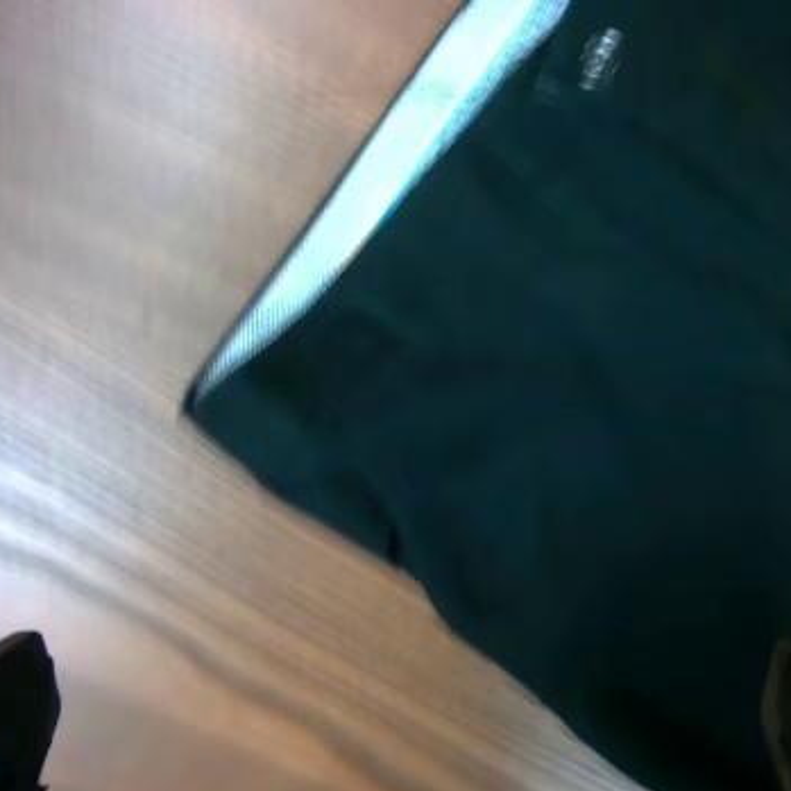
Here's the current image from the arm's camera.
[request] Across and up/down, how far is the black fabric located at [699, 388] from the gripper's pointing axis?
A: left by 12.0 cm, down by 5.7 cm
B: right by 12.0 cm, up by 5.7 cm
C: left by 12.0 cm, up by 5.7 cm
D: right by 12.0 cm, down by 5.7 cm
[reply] D
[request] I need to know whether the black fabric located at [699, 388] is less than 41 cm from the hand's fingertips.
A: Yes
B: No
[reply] A
